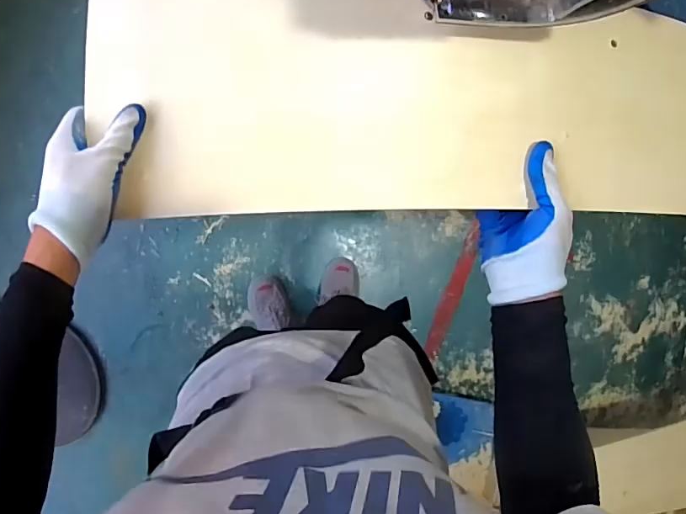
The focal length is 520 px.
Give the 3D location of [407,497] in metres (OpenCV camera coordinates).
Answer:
(0.042, 0.147, 0.291)

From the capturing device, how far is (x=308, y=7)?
1.318ft

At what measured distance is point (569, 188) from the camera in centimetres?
44.7

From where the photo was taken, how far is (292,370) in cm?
54.7

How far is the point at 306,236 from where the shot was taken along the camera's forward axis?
1412 millimetres

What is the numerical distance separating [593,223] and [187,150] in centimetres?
143.0

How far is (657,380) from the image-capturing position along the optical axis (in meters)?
1.562

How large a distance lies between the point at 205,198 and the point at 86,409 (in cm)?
119.9

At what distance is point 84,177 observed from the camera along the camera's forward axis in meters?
0.347

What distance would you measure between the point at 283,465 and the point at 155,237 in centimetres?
116.3

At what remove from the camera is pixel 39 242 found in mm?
339

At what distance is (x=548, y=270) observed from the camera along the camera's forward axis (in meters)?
0.419

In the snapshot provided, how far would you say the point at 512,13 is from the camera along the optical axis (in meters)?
0.379

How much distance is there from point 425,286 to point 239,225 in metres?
0.557

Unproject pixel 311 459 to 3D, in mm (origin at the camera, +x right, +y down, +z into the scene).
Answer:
(-20, 134, 322)

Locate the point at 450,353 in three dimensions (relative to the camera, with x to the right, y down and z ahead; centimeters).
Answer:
(30.6, 27.0, 142.1)
